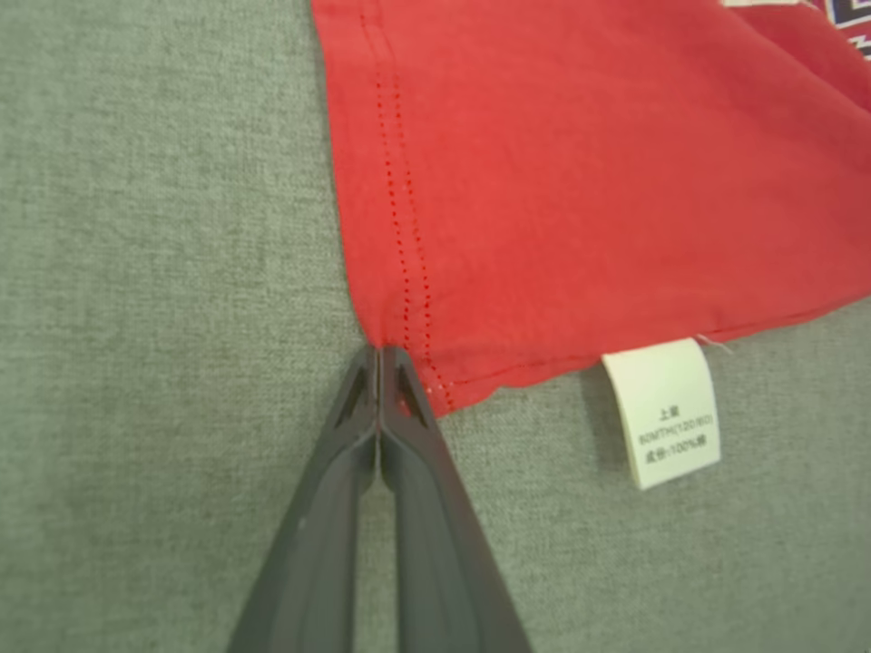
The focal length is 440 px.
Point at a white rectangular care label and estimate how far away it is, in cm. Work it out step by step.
Pixel: (662, 413)
Edge pixels: (651, 347), (684, 474)
Size in the image = √((684 - 651)² + (474 - 347)²) = 131 px
Physical size ≈ 3.1 cm
Distance from the camera = focal length × physical size / size in the image = 440 × 3.1 / 131 = 10.4 cm
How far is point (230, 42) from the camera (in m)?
0.094
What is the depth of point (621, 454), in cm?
10.9
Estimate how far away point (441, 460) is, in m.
0.070
